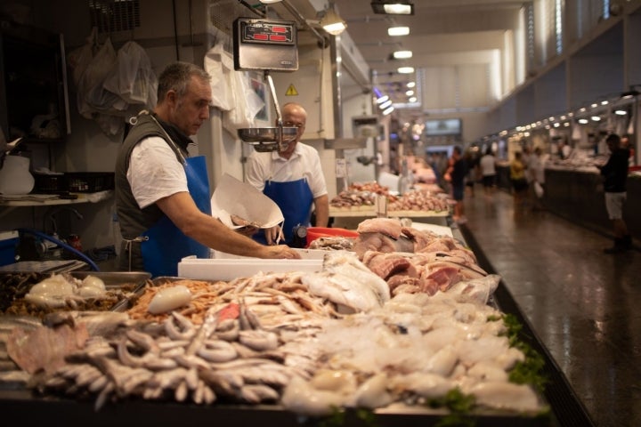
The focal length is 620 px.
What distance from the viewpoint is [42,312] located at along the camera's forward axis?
8.39 ft

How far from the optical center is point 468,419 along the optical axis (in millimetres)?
1631

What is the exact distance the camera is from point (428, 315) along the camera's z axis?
233 cm

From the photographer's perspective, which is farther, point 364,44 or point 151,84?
point 364,44

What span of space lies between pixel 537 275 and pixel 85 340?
805 cm

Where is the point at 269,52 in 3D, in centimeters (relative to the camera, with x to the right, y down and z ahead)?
(-38, -120, 462)

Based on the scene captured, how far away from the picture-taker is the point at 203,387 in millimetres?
1749

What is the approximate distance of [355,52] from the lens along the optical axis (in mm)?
12977

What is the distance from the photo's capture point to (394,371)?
1.81 m

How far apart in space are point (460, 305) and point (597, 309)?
5321 millimetres

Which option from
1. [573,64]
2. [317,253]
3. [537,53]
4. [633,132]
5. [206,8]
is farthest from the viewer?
[537,53]

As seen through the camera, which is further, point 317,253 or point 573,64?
point 573,64

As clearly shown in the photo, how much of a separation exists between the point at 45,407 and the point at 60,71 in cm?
460

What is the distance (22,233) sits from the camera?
5.16 meters

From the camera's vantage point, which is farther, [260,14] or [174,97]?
[260,14]

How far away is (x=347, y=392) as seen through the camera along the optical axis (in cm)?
172

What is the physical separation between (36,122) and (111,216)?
1.09 m

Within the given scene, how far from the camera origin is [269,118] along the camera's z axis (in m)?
7.21

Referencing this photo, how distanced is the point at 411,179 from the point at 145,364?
14.0 meters

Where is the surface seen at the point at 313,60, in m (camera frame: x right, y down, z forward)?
(-0.09, -2.13, 8.61)

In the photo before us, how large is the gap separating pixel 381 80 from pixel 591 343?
19888 mm

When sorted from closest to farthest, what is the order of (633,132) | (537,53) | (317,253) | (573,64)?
(317,253) < (633,132) < (573,64) < (537,53)

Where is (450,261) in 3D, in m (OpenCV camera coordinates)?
(0.67, 0.24, 3.18)
